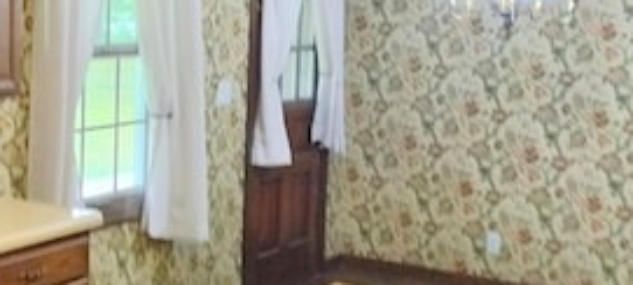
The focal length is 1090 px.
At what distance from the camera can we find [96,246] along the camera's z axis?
4444 millimetres

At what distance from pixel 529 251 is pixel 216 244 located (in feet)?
5.79

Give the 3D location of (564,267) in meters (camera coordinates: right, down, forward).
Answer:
(1.27, 0.65, 5.95)

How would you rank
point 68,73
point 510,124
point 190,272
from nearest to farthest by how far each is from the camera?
1. point 68,73
2. point 190,272
3. point 510,124

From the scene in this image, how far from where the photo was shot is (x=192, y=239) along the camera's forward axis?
4.78 m

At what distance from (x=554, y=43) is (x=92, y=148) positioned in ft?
8.46

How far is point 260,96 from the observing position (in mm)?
5410

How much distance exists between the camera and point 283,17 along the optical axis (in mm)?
5493

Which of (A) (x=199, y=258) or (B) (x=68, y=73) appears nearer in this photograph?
(B) (x=68, y=73)

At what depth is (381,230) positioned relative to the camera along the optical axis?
6362mm

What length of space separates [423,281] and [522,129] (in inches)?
39.7

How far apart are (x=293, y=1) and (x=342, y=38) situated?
1.85 ft

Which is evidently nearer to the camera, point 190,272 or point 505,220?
point 190,272

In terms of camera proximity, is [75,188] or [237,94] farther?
[237,94]

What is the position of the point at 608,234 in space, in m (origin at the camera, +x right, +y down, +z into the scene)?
(1.46, 0.47, 5.82)

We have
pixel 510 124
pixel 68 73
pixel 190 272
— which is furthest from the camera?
pixel 510 124

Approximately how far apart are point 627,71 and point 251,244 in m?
2.05

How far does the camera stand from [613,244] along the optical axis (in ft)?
19.1

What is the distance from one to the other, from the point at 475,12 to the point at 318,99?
94cm

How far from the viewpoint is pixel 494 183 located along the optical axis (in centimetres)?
604

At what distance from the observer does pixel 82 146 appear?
4411 mm

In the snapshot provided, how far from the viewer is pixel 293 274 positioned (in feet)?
19.6

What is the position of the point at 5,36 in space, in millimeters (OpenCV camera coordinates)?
(-1033, -355, 3534)
